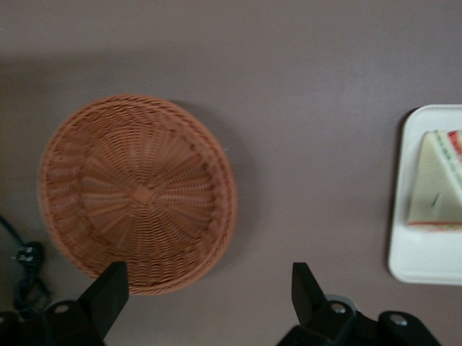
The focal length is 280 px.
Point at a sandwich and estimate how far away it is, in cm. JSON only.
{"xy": [437, 182], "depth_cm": 40.2}
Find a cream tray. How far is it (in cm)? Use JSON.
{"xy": [419, 259], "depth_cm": 42.8}
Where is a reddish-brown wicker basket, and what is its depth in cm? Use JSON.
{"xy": [137, 191], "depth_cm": 43.6}
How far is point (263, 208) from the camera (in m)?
0.44
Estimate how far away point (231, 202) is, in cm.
38.0
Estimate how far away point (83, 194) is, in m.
0.45
